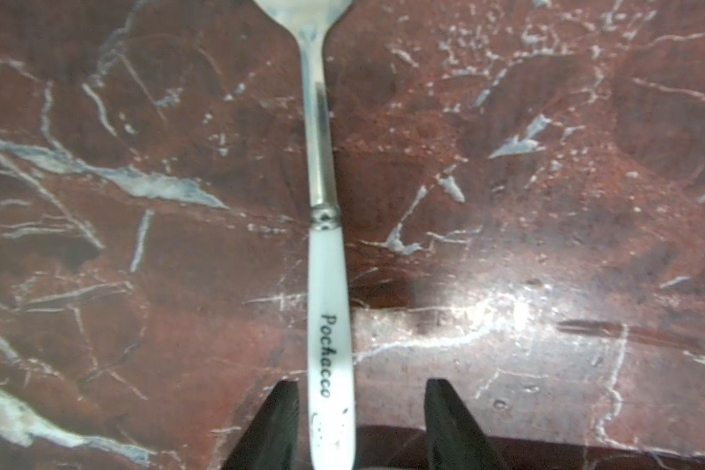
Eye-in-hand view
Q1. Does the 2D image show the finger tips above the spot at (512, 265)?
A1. no

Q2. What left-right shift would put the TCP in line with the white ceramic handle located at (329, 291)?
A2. left by 9 mm

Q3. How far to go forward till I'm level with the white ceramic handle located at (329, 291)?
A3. 14 mm

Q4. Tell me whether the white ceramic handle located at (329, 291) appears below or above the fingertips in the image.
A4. above

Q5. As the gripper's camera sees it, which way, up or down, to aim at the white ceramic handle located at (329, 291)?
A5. up

